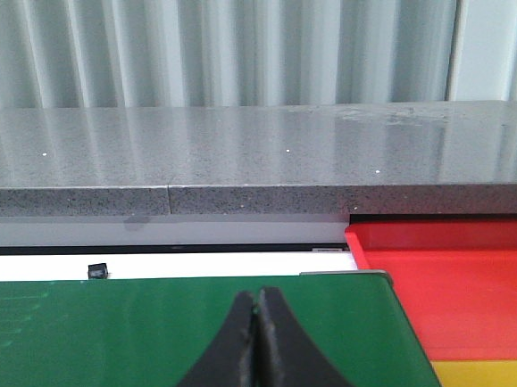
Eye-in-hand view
To put the green conveyor belt seen at [66, 349] dead centre, is aiming the camera a bit more to the left the correct fix?
(A) no (B) yes
(B)
Which vertical edge of the picture, right or left, is furthest from the red tray seen at [469, 276]?
(A) right (B) left
(B)
Is the strip of image to the left of the red tray seen at [469, 276] wider than the strip to its right?
(A) yes (B) no
(A)
Relative to the green conveyor belt seen at [66, 349], is steering to the left a move toward or away from it?
(A) away from (B) toward
(B)
